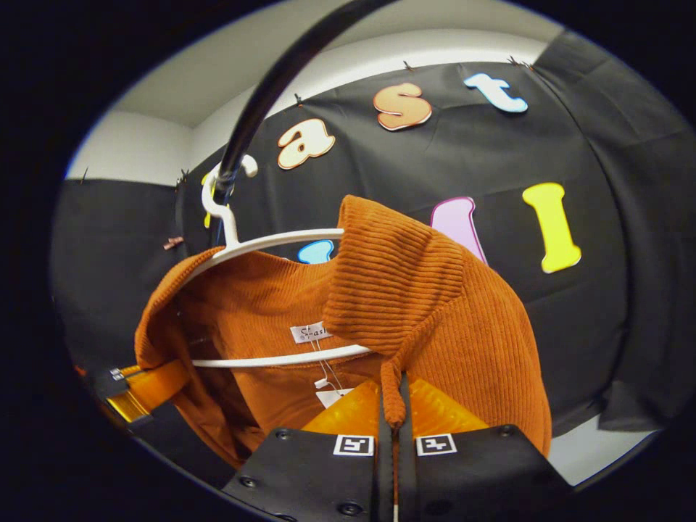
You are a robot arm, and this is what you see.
Question: I'm checking: the spot at column 370, row 114 further than 300mm from the camera? Reply YES or NO.
Answer: YES

Question: I'm checking: the spot at column 425, row 118 further than 360mm from the camera? Reply YES or NO.
Answer: YES

Question: I'm checking: the spot at column 547, row 225 further than 800mm from the camera? Reply YES or NO.
Answer: NO

Question: I'm checking: the spot at column 526, row 234 further than 1100mm from the camera? Reply YES or NO.
Answer: NO

Question: I'm checking: the spot at column 504, row 127 further than 1100mm from the camera? Reply YES or NO.
Answer: NO

Question: I'm checking: the spot at column 479, row 201 further than 200mm from the camera? Reply YES or NO.
Answer: YES

